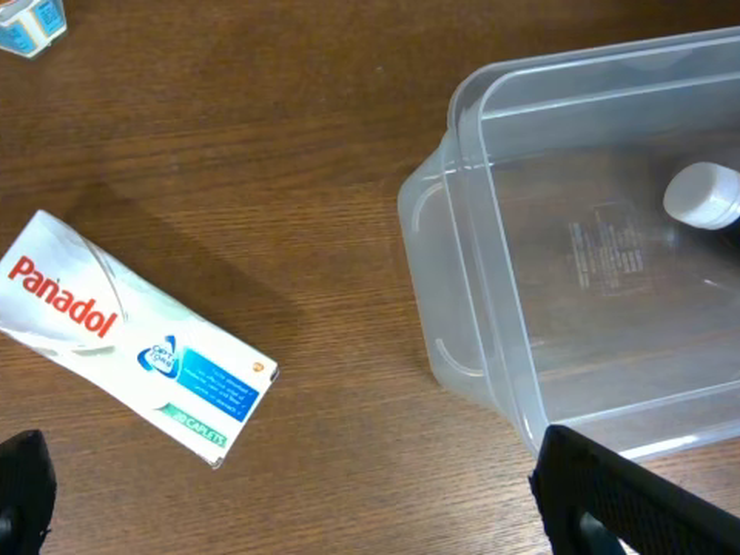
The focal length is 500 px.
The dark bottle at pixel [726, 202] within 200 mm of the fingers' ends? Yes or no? No.
